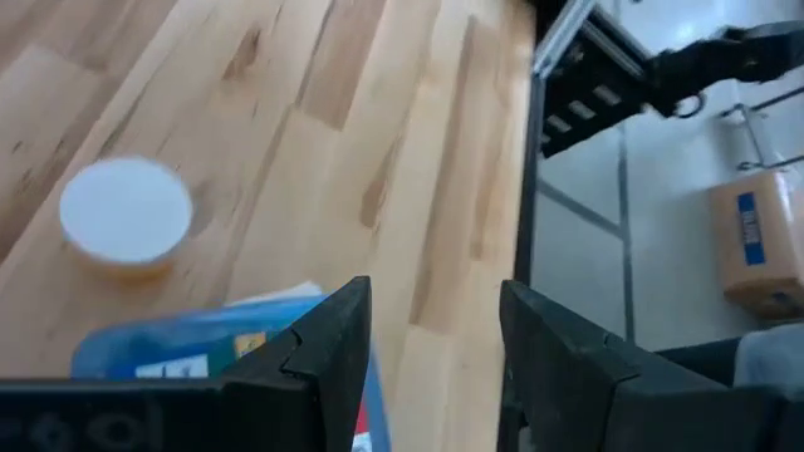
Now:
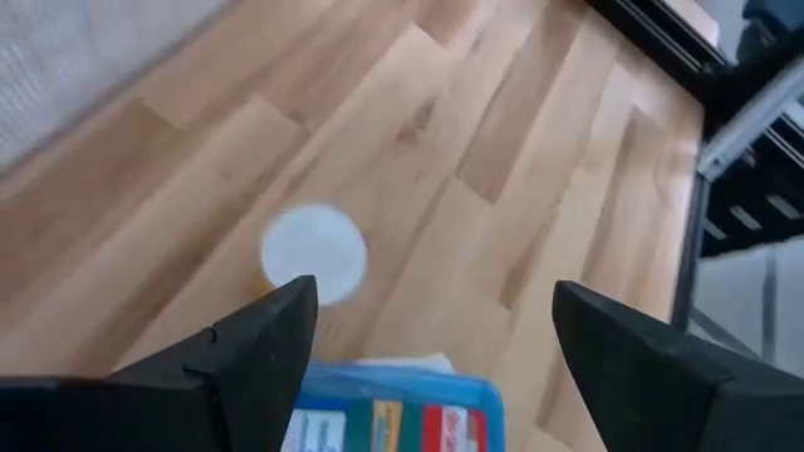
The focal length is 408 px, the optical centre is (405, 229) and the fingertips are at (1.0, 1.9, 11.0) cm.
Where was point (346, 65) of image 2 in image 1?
[143, 1]
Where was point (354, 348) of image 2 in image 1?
[217, 294]
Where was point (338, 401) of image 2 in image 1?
[196, 345]
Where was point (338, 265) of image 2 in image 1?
[160, 217]
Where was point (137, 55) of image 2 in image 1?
out of view
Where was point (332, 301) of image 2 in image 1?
[161, 255]
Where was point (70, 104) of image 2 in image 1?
out of view
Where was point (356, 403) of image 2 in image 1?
[216, 343]
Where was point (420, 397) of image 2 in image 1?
[282, 323]
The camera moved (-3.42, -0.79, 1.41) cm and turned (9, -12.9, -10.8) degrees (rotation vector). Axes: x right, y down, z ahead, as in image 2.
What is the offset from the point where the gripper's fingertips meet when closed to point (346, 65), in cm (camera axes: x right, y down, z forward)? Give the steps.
Match in image 1: (143, 1)
Lens distortion: small
Without the rotation = (143, 1) rotated by (-9, 12.9, 10.8) degrees = (304, 66)
Disparity in x = 304 - 346 = -42 px
Pixels from centre = 304 - 405 = -101 px
Depth = (focal length × move right - pixels from centre × move ahead) / disparity = (408 × (-3.42) - (-101) × 1.41) / (-42) = (-1395.36 - (-142.41)) / (-42) = -1252.95 / (-42) = 29.8 cm
Right of the camera = (x - centre x) × depth / focal length = (346 - 405) × 29.8 / 408 = -4.3 cm
Down from the camera = (y - centre y) × depth / focal length = (65 - 229) × 29.8 / 408 = -12.0 cm
Offset = (right, down, depth) - fingertips = (-4.3, -12.0, 29.8) - (1.0, 1.9, 11.0) = (-5.3, -13.9, 18.8) cm
Between the fingers? no
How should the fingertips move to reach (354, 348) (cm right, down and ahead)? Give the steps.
Match in image 1: (217, 294)
Lens distortion: small
Without the rotation = (217, 294) rotated by (-9, 12.9, 10.8) degrees = (301, 327)
Disparity in x = 301 - 354 = -53 px
Pixels from centre = 301 - 405 = -104 px
Depth = (focal length × move right - pixels from centre × move ahead) / disparity = (408 × (-3.42) - (-104) × 1.41) / (-53) = (-1395.36 - (-146.64)) / (-53) = -1248.72 / (-53) = 23.6 cm
Right of the camera = (x - centre x) × depth / focal length = (354 - 405) × 23.6 / 408 = -3.0 cm
Down from the camera = (y - centre y) × depth / focal length = (348 - 229) × 23.6 / 408 = 6.9 cm
Offset = (right, down, depth) - fingertips = (-3.0, 6.9, 23.6) - (1.0, 1.9, 11.0) = (-4.0, 5.0, 12.6) cm
Between the fingers? no
